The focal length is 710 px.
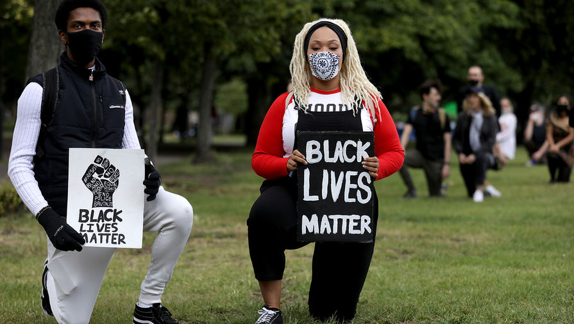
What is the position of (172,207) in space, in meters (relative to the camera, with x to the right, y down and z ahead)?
(-0.65, 0.26, 4.02)

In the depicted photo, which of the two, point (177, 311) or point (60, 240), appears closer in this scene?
point (60, 240)

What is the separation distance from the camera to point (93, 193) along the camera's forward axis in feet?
12.6

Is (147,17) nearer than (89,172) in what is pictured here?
No

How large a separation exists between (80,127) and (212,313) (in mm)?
1683

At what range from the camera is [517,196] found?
12.6 metres

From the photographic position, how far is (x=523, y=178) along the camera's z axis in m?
16.7

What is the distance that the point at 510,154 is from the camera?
61.6 ft

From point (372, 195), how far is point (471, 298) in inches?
62.9

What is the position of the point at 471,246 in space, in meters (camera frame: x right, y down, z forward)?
(1.95, 0.89, 7.52)

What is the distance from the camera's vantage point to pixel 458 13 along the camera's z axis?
28.5 meters

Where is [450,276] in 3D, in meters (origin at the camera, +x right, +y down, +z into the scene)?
(1.37, 0.95, 5.94)

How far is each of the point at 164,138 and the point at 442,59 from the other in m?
33.2

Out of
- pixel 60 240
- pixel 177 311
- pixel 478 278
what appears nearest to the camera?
pixel 60 240

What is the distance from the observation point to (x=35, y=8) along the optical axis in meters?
9.09

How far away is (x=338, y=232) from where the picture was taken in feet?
13.0

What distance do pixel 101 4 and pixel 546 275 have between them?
4098 mm

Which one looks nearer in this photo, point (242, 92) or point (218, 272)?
point (218, 272)

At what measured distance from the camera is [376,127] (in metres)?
4.26

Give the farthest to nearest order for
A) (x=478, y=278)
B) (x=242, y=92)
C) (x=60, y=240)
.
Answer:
1. (x=242, y=92)
2. (x=478, y=278)
3. (x=60, y=240)

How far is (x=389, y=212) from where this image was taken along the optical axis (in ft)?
33.8

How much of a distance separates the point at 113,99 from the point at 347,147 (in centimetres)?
135

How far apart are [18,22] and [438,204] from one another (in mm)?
10544
